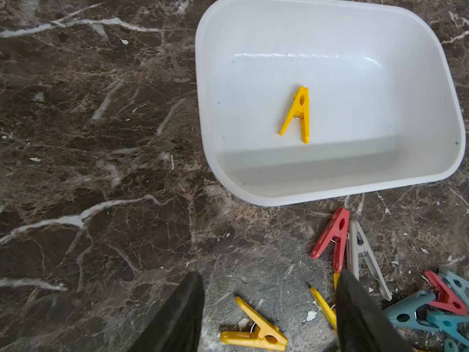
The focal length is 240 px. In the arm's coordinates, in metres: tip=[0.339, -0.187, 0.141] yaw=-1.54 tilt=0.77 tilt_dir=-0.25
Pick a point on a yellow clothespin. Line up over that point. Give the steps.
Yellow clothespin: pixel (258, 333)
Spot straight below the gripper: (230, 249)
Offset right in the image ≈ 0.025 m
Offset up in the image ≈ -0.061 m
Image right, in the arm's axes = (cos(yaw), sin(yaw)) = (cos(-1.54), sin(-1.54)) = (0.031, -1.000)
Image up, in the arm's axes = (-sin(yaw), cos(yaw)) = (1.000, 0.031)
Move = offset right × image right + offset up × image up = 0.025 × (0.031, -1.000) + (-0.061) × (1.000, 0.031) = (-0.060, -0.027) m
Goal = tip + move = (0.339, -0.187) + (-0.060, -0.027) = (0.279, -0.214) m
Distance to move = √((-0.060)² + (-0.027)²) = 0.066 m
Lined up already (within 0.02 m)? 0.066 ≥ 0.02, so no
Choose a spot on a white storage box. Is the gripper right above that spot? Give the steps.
White storage box: pixel (203, 84)
Spot straight below the gripper: (230, 249)
Offset right in the image ≈ -0.032 m
Offset up in the image ≈ 0.112 m
Image right, in the arm's axes = (cos(yaw), sin(yaw)) = (cos(-1.54), sin(-1.54)) = (0.031, -1.000)
Image up, in the arm's axes = (-sin(yaw), cos(yaw)) = (1.000, 0.031)
Move = offset right × image right + offset up × image up = -0.032 × (0.031, -1.000) + 0.112 × (1.000, 0.031) = (0.111, 0.035) m
Goal = tip + move = (0.339, -0.187) + (0.111, 0.035) = (0.450, -0.152) m
Distance to move = √(0.111² + 0.035²) = 0.116 m
Lined up (within 0.02 m)? 0.116 ≥ 0.02, so no
